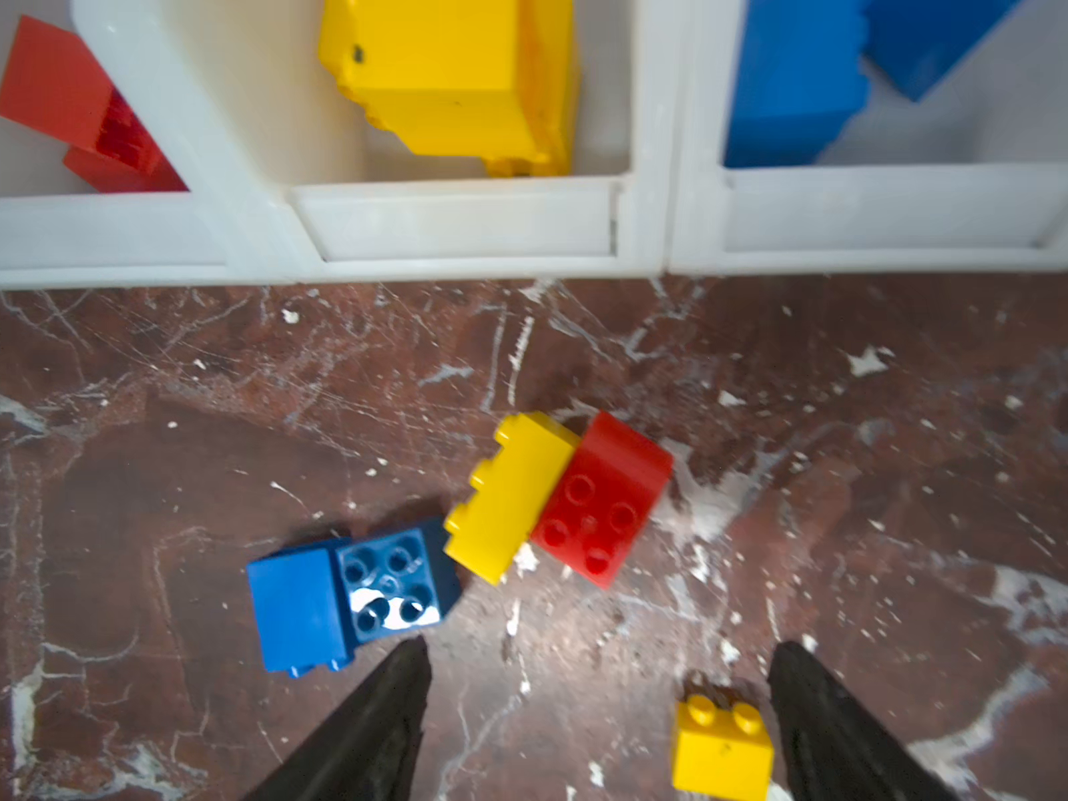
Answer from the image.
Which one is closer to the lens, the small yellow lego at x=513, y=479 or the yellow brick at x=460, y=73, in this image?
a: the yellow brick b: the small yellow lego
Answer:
a
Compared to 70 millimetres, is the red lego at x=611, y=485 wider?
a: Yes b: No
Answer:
b
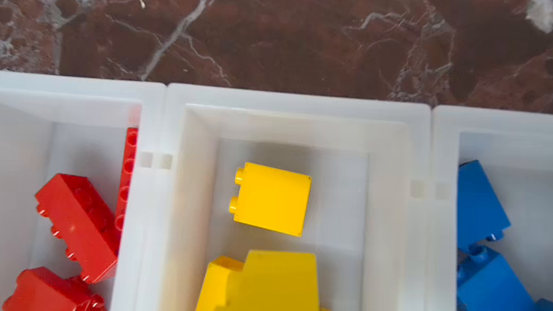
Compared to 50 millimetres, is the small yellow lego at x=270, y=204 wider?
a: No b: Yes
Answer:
a
